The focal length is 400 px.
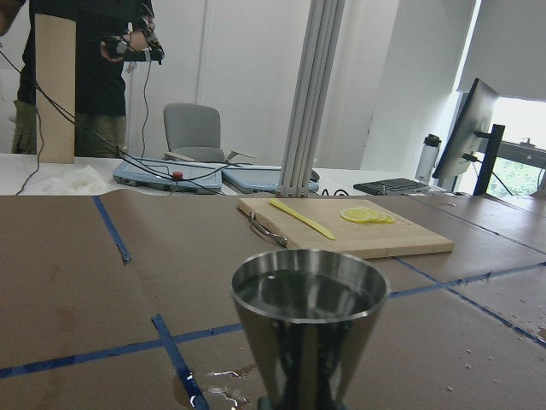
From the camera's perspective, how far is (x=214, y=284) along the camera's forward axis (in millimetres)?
490

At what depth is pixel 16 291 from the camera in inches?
16.31

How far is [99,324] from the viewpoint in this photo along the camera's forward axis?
38.1cm

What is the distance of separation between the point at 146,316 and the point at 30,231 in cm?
27.6

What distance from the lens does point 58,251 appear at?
51.5cm

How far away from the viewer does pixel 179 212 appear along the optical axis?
28.84 inches

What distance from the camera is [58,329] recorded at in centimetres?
36.6

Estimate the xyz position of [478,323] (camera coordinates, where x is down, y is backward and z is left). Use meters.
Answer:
(0.142, -0.486, -0.251)

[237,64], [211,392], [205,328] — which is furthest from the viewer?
[237,64]

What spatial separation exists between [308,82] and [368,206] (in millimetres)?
304

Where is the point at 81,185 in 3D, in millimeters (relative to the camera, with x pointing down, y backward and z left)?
(-59, -1087, 526)

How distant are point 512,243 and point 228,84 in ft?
7.103

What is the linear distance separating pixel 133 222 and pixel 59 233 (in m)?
0.114

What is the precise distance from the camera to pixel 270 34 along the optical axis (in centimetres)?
266.5

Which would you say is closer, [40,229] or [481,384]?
[481,384]

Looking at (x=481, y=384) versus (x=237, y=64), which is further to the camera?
(x=237, y=64)

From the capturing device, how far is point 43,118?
120.8cm

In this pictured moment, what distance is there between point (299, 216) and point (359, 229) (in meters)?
0.110

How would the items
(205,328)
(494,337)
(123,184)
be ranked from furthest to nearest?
1. (123,184)
2. (494,337)
3. (205,328)

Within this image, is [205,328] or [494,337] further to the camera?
[494,337]

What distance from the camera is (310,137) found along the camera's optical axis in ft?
2.772

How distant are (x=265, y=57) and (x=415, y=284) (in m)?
2.430

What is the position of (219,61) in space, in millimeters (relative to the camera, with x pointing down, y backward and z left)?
(-939, -2565, 348)
